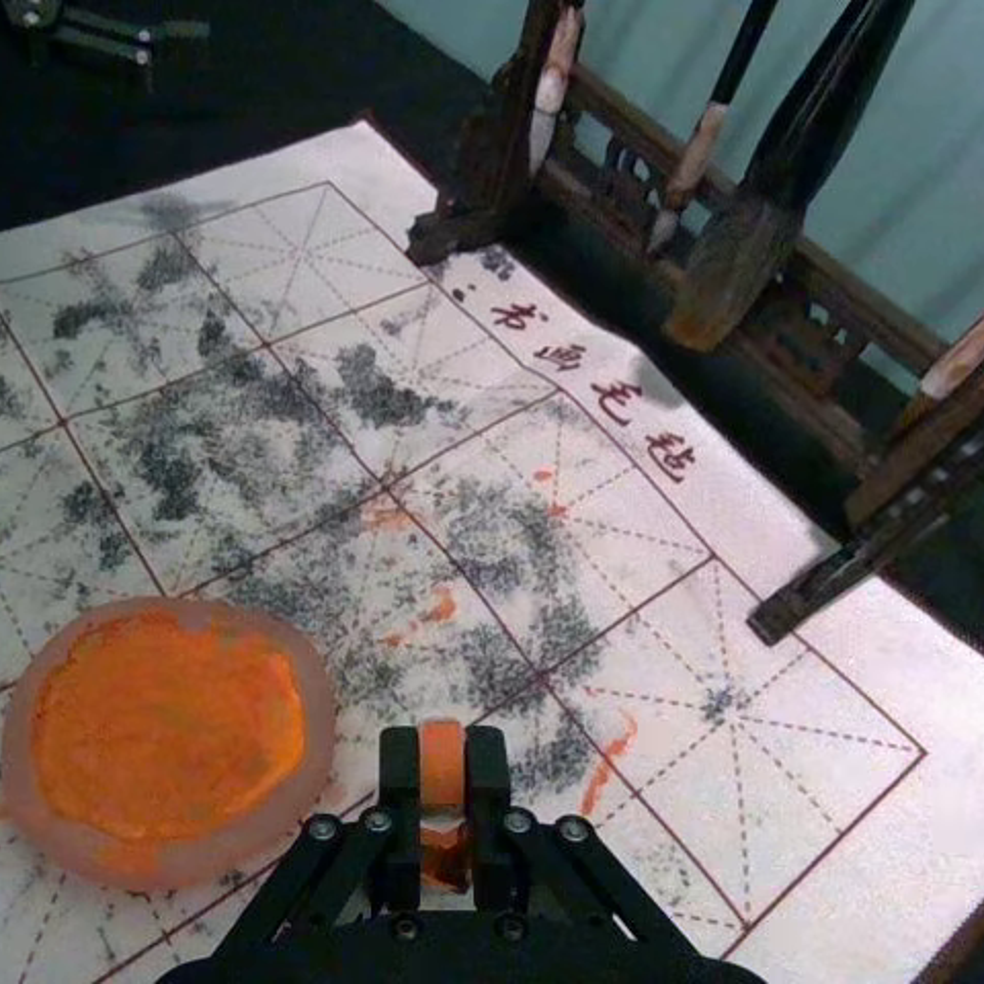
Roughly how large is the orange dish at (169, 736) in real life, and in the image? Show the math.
True size ~ 10.1 cm
Opposite edges: (5, 744), (333, 744)
Size in the image = 333 - 5 = 328 px
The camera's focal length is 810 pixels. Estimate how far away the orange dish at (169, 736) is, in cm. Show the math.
Depth = focal length * true size / size in the image = 810 * 10.1 / 328 = 24.9 cm
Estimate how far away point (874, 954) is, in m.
0.248
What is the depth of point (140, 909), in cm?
23.8
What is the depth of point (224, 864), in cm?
23.3
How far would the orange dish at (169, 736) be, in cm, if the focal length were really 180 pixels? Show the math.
Depth = focal length * true size / size in the image = 180 * 10.1 / 328 = 5.5 cm
